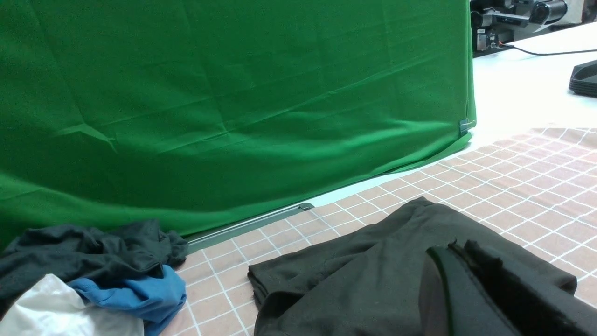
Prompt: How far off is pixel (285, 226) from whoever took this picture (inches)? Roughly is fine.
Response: 27 in.

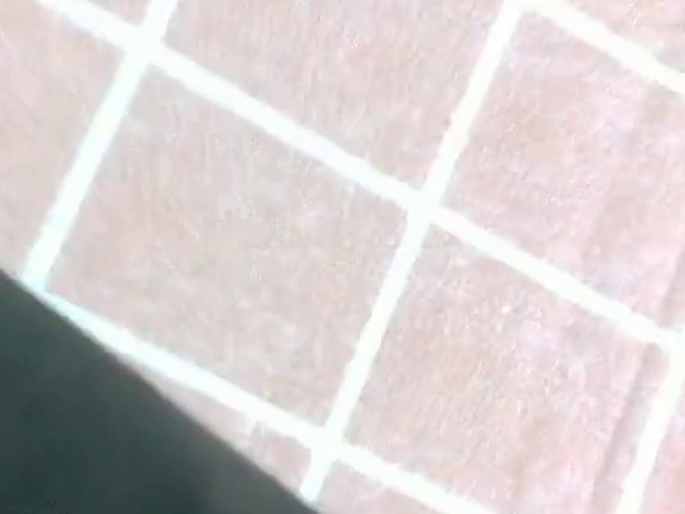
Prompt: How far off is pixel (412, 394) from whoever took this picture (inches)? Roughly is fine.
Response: 8 in.

